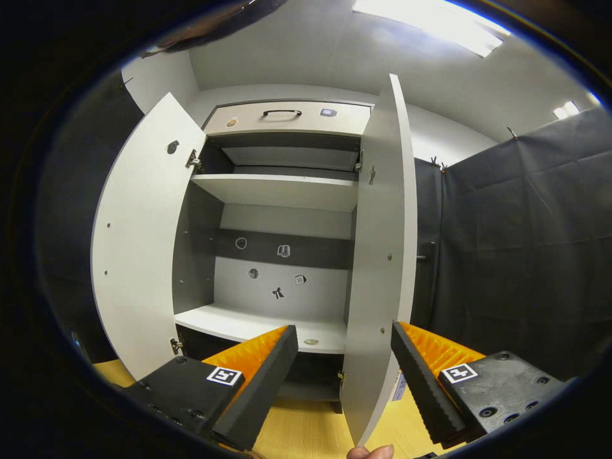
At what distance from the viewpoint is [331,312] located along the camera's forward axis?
0.70 metres

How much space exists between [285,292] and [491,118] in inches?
101.32

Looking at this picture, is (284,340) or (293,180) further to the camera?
(293,180)

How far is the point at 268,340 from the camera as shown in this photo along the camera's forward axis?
116mm

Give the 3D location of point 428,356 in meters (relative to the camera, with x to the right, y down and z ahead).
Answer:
(0.061, 0.077, 0.073)

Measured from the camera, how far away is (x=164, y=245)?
1.418 ft

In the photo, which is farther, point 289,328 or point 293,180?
point 293,180

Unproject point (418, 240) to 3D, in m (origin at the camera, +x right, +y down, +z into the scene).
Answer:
(0.660, 0.073, 1.073)

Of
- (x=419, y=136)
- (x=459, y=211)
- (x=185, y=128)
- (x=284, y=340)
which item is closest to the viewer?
(x=284, y=340)

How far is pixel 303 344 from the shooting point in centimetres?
44.0

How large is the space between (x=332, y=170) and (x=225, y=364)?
0.79 meters

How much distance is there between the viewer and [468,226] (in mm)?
860

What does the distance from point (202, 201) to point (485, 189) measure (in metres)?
1.31

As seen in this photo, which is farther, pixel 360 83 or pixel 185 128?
pixel 360 83

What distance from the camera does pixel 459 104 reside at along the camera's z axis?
1.22 meters

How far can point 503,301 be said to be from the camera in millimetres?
540

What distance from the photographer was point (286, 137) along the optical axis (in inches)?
21.37

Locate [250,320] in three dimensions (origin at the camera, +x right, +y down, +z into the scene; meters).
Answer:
(-0.192, 0.329, 0.586)

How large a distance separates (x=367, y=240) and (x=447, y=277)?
948 millimetres

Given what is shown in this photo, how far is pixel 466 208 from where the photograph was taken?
2.913 feet

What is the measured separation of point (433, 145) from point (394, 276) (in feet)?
5.28

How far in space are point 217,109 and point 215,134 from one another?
141 millimetres

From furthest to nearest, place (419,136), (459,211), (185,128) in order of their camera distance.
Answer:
(419,136), (459,211), (185,128)
